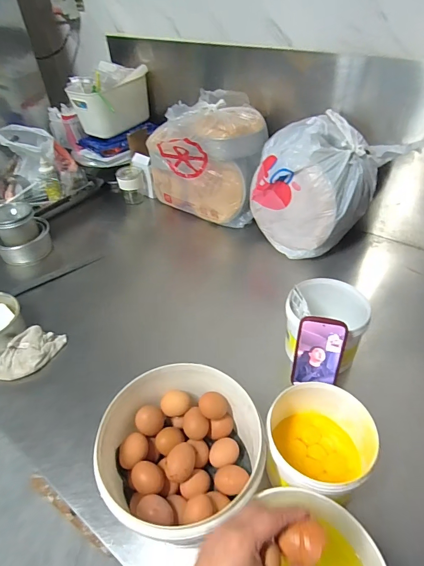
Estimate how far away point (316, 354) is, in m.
0.659
